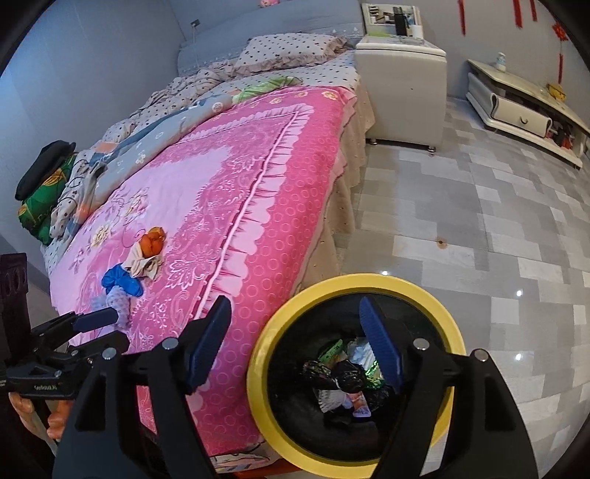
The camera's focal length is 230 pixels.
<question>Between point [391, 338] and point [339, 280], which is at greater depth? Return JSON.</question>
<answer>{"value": "point [339, 280]"}</answer>
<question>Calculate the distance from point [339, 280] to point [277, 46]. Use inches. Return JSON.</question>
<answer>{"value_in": 66.9}</answer>
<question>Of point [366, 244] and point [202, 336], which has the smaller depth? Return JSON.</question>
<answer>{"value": "point [202, 336]"}</answer>
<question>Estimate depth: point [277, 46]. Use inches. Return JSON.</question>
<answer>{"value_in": 46.6}</answer>
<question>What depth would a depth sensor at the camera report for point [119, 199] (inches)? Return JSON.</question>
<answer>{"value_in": 22.8}</answer>
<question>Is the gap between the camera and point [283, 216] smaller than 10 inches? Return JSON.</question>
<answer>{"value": false}</answer>
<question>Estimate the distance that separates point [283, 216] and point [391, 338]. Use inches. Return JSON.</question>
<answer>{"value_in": 10.8}</answer>
